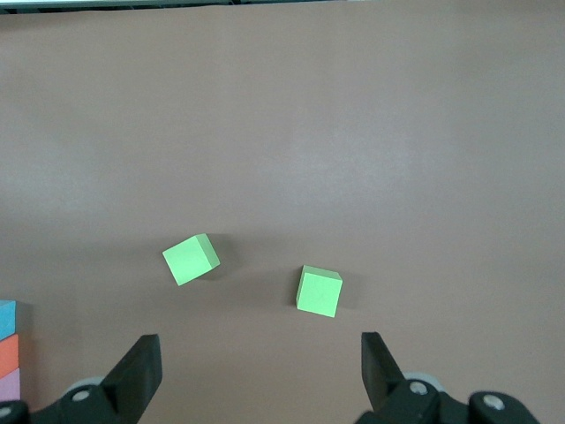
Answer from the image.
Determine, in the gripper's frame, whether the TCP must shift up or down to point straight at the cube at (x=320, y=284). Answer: down
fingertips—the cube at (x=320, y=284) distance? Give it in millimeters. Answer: around 379mm
